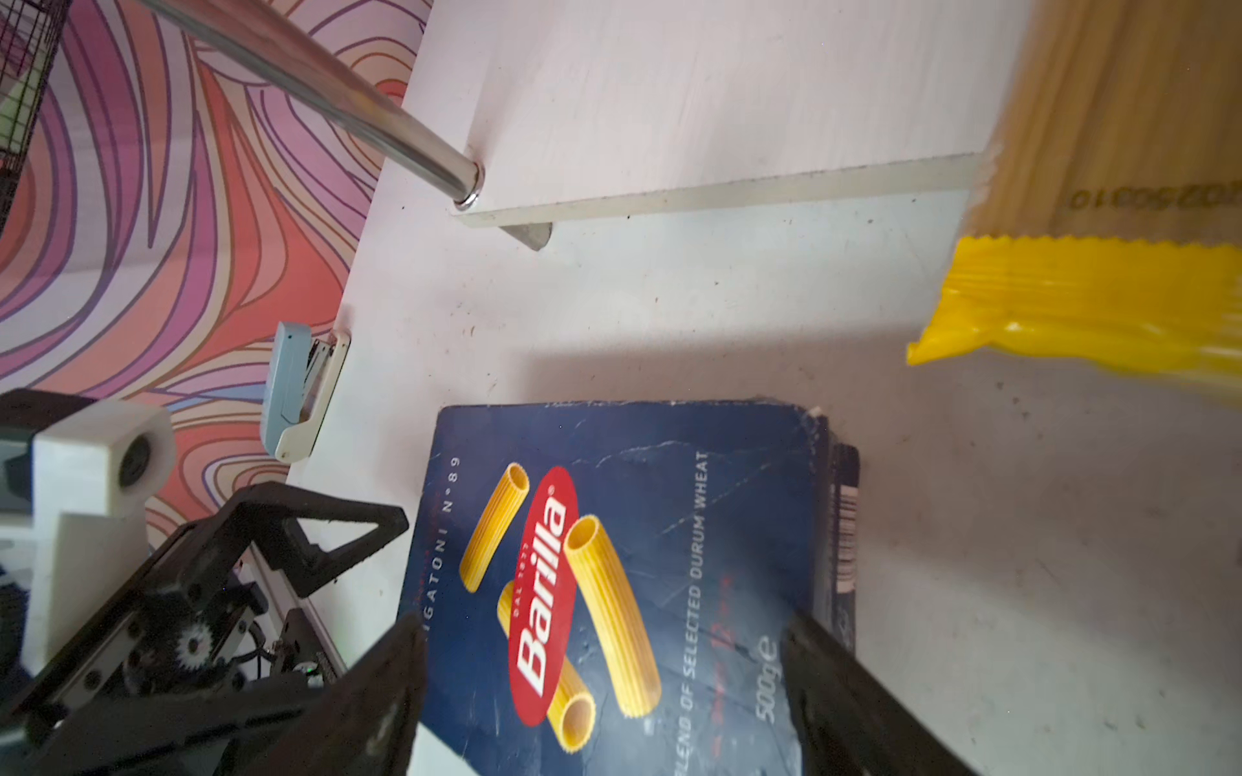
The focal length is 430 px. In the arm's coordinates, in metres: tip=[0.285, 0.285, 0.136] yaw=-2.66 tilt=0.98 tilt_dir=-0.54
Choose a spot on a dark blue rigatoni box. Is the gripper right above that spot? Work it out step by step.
Dark blue rigatoni box: at (718, 489)
Spot straight below the gripper: (687, 608)
Error right in the image: about 0.013 m
Error up in the image: about 0.032 m
Image right, in the arm's axes = (cos(yaw), sin(yaw)) = (cos(-2.66), sin(-2.66)) = (-0.886, -0.463)
Image up, in the arm's axes = (-sin(yaw), cos(yaw)) = (0.463, -0.886)
Move = error right * image right + error up * image up = 0.013 * (-0.886, -0.463) + 0.032 * (0.463, -0.886) = (0.003, -0.034) m
Target = tip + move = (0.285, 0.285) + (0.003, -0.034) = (0.288, 0.251) m
Length of the move = sqrt(0.003^2 + (-0.034)^2) = 0.034 m
Lined up (within 0.02 m)? 0.034 >= 0.02, so no
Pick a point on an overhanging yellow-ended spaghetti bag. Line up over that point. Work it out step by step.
Overhanging yellow-ended spaghetti bag: at (1097, 260)
Spot straight below the gripper: (687, 608)
Error right in the image: about 0.096 m
Error up in the image: about 0.063 m
Image right, in the arm's axes = (cos(yaw), sin(yaw)) = (cos(-2.66), sin(-2.66)) = (-0.886, -0.463)
Image up, in the arm's axes = (-sin(yaw), cos(yaw)) = (0.463, -0.886)
Move = error right * image right + error up * image up = 0.096 * (-0.886, -0.463) + 0.063 * (0.463, -0.886) = (-0.056, -0.100) m
Target = tip + move = (0.285, 0.285) + (-0.056, -0.100) = (0.229, 0.185) m
Length of the move = sqrt((-0.056)^2 + (-0.100)^2) = 0.115 m
Lined up before the move (within 0.02 m)? 0.115 >= 0.02, so no
